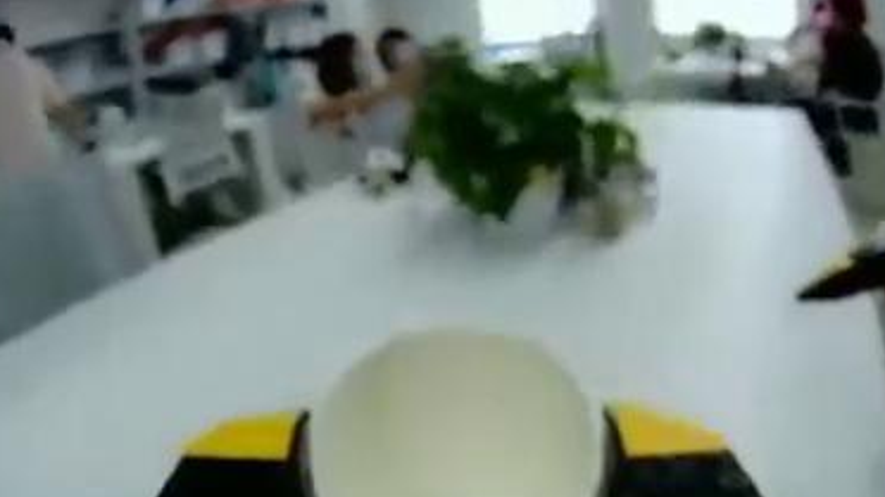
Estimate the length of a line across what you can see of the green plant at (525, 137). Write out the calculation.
Physical size ≈ 22.1 cm
Edge pixels: (517, 201), (536, 65)
Size in the image = √((536 - 517)² + (201 - 65)²) = 137 px
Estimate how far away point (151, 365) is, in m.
0.59
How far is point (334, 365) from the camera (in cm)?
57.0
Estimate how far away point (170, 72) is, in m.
4.49
